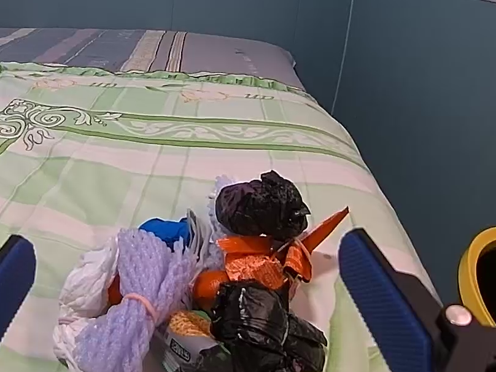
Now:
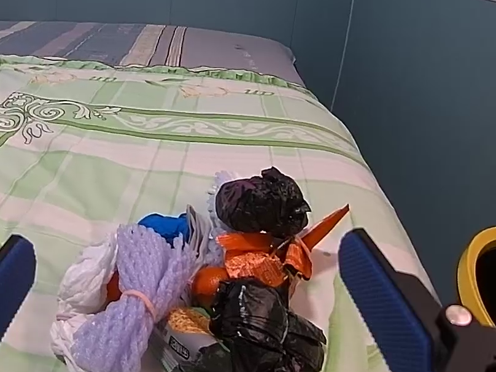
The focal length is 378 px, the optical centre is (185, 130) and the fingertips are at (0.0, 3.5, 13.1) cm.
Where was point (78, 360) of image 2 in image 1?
[80, 363]
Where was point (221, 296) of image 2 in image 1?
[222, 299]
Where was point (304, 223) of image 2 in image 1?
[303, 225]
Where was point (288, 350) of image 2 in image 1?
[289, 352]
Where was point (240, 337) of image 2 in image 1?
[241, 340]
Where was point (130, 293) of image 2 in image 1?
[131, 297]
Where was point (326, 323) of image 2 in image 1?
[326, 326]
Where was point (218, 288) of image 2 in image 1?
[219, 291]
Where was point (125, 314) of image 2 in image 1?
[126, 317]
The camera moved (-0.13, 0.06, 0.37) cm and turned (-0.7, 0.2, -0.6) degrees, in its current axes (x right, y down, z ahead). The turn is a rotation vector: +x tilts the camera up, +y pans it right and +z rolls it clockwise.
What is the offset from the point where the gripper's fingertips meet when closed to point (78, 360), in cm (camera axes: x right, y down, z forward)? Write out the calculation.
In image 1: (80, 363)
Lens distortion: too large to triangulate
Estimated depth ≈ 20.4 cm
Right of the camera ≈ -6.9 cm
Down from the camera ≈ 14.8 cm
Offset = (right, down, depth) - fingertips = (-6.9, 14.8, 20.4) - (0.0, 3.5, 13.1) = (-6.9, 11.3, 7.3) cm
Between the fingers? no
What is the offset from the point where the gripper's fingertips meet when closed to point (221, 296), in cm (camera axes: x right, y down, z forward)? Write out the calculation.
In image 1: (222, 299)
Lens distortion: too large to triangulate
Estimated depth ≈ 25.2 cm
Right of the camera ≈ 2.6 cm
Down from the camera ≈ 11.9 cm
Offset = (right, down, depth) - fingertips = (2.6, 11.9, 25.2) - (0.0, 3.5, 13.1) = (2.6, 8.4, 12.1) cm
Between the fingers? no
